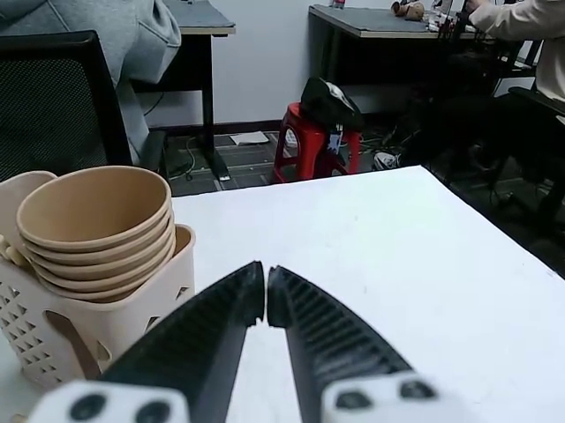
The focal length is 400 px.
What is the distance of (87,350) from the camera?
0.239 metres

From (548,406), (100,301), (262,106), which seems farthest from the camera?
(262,106)

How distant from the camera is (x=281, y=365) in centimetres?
33.7

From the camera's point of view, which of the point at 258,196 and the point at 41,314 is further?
the point at 258,196

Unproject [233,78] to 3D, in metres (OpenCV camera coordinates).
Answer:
(-0.204, -0.568, 1.826)

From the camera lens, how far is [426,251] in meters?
0.447

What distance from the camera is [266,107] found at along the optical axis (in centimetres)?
195.5

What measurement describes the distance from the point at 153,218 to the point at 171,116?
1721 mm

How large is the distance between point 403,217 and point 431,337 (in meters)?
0.168

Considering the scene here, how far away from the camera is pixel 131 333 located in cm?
21.0

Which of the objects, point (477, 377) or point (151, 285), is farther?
point (477, 377)

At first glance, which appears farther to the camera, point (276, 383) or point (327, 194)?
point (327, 194)

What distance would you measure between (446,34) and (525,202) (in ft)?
2.089

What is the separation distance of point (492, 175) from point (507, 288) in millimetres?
1088

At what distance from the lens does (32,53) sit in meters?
0.499

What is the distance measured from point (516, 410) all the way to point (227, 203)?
1.168ft

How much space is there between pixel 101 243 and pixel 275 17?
68.21 inches

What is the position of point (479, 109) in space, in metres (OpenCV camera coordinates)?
(0.597, -0.279, 1.195)

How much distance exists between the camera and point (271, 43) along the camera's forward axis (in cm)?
177.6

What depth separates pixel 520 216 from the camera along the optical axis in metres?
1.356

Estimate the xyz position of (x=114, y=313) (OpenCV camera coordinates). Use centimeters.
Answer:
(-8.0, 5.4, 19.6)

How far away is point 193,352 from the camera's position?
0.090 metres

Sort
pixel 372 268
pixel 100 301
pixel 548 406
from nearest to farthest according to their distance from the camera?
pixel 100 301
pixel 548 406
pixel 372 268
